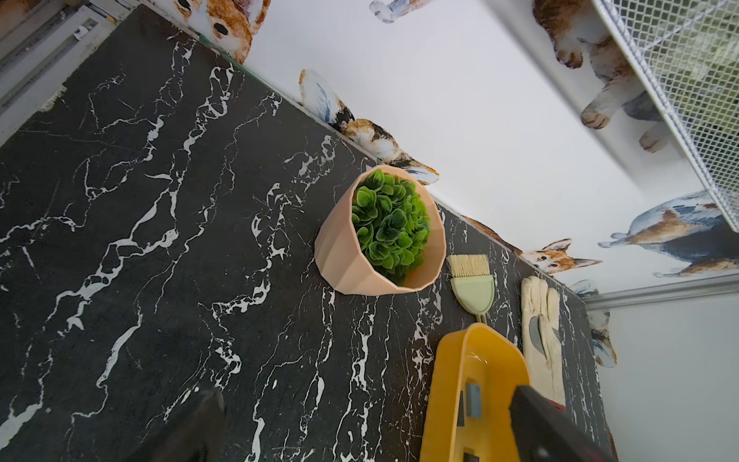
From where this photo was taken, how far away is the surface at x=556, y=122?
42.7 centimeters
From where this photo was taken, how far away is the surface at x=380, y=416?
36.9 centimeters
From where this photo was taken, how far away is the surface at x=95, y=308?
25.4 centimeters
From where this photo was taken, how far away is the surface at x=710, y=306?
66.3 centimeters
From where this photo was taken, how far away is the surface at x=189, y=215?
31.8 centimeters
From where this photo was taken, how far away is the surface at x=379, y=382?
38.2 centimeters
